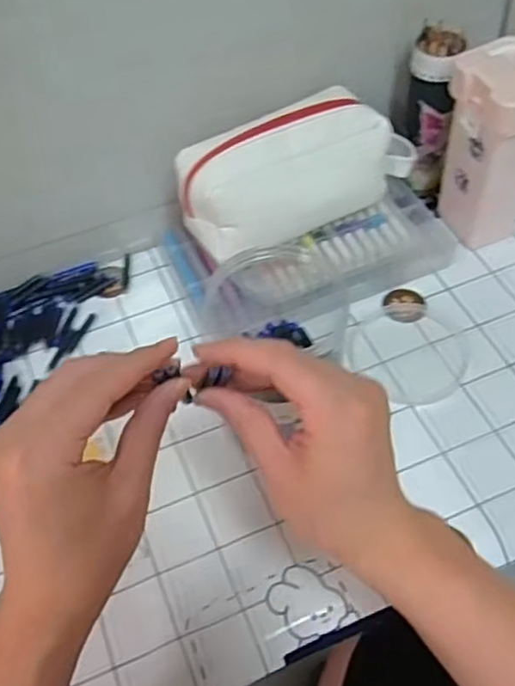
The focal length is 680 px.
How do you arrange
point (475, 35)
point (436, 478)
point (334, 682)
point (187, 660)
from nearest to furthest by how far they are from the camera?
point (187, 660)
point (436, 478)
point (475, 35)
point (334, 682)

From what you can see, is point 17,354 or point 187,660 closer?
point 187,660

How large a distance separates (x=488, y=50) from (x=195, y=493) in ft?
1.47

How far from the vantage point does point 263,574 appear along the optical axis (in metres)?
0.50

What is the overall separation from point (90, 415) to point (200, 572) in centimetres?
23.5

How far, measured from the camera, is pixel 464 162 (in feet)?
2.09

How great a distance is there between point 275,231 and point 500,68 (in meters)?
0.23

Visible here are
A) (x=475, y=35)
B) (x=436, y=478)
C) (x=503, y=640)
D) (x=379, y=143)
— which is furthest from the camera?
(x=475, y=35)

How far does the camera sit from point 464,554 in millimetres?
379

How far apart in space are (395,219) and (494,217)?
0.10m

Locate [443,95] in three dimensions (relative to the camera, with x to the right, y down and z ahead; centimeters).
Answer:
(17.1, -22.8, 63.2)

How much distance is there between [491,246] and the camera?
683 millimetres

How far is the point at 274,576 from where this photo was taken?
0.50 meters

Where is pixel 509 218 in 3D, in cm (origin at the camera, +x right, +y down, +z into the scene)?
(24.9, -12.3, 67.7)

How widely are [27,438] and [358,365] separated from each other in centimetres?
35.9

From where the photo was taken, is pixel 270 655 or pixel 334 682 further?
pixel 334 682

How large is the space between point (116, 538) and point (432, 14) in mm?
594

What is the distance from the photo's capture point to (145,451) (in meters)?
0.34

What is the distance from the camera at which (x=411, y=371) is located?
0.60 meters

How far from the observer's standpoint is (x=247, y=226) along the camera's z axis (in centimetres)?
58.0

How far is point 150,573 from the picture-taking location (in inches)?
19.87

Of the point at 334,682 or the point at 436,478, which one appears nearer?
the point at 436,478

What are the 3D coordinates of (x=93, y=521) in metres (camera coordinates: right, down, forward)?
(-0.077, 0.084, 0.316)
